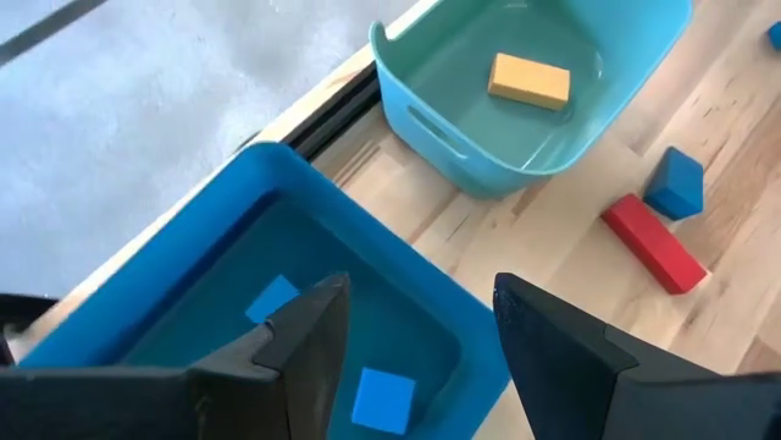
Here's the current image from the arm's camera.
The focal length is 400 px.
> Could you tell me the width of the red block seen at column 638, row 227?
a: 14 millimeters
b: 27 millimeters
b
> What's the distance from my viewpoint to the blue cube seen at column 383, row 399?
a: 459 millimeters
b: 218 millimeters
b
> Checking: how far is the blue plastic bin seen at column 270, row 224 from my camera right now?
a: 582 millimeters
b: 126 millimeters
c: 271 millimeters
c
> What does the red block seen at column 638, row 227 measure lengthwise?
a: 167 millimeters
b: 76 millimeters
b
> I'd like the distance from the camera to the red block seen at column 638, row 227.
a: 42 millimeters
b: 279 millimeters
c: 148 millimeters
d: 79 millimeters
b
